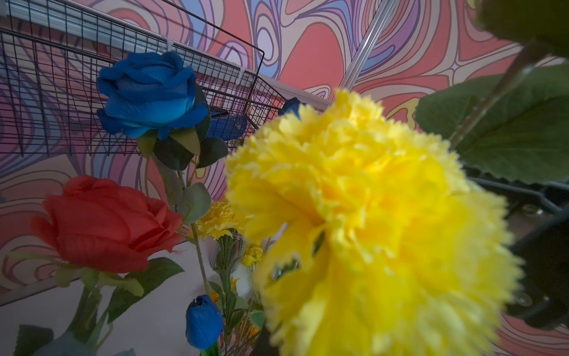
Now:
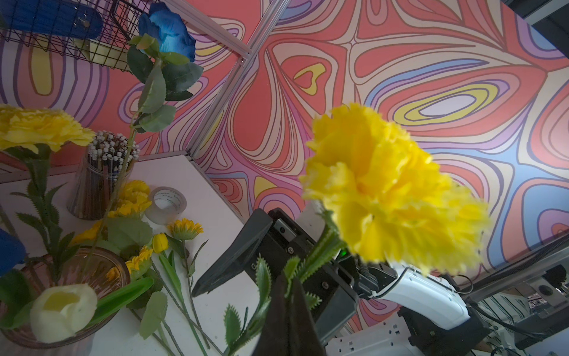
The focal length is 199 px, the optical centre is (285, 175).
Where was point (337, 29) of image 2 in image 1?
[431, 60]
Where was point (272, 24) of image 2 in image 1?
[355, 76]
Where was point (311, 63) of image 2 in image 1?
[404, 100]
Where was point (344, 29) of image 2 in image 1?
[440, 57]
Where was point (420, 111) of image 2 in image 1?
out of view
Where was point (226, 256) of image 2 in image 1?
moved
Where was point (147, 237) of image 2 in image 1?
hidden
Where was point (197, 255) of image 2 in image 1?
hidden
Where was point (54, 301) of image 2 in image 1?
out of view
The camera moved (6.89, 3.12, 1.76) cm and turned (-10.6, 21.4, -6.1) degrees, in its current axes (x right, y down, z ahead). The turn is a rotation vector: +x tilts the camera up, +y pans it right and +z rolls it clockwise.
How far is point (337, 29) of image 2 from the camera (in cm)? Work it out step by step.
Same point in image 1: (431, 60)
Lens distortion: small, but non-square pixels can throw off triangulation
Estimated depth ≈ 60.9 cm
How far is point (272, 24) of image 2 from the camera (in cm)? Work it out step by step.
Same point in image 1: (355, 76)
Lens distortion: small, but non-square pixels can throw off triangulation
Estimated depth ≈ 66.6 cm
